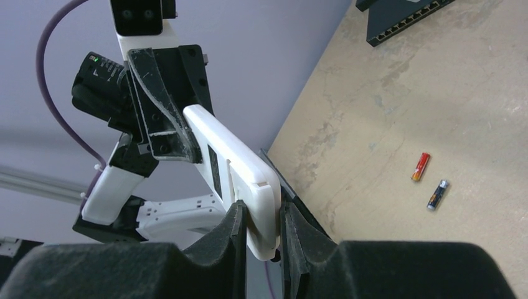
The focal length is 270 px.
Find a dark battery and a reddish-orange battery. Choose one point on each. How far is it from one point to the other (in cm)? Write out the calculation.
Dark battery: pixel (444, 184), depth: about 35.2 cm
Reddish-orange battery: pixel (424, 159), depth: about 38.7 cm
Offset in the image plane: about 3.3 cm
Depth offset = 38.7 - 35.2 = 3.5 cm
Distance = sqrt(offset in the image plane^2 + depth offset^2) = sqrt(3.3^2 + 3.5^2) = 4.8 cm
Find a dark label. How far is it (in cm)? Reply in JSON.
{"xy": [213, 157], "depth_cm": 17.6}
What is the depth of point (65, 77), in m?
0.600
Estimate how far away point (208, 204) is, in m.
0.520
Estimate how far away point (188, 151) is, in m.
0.202
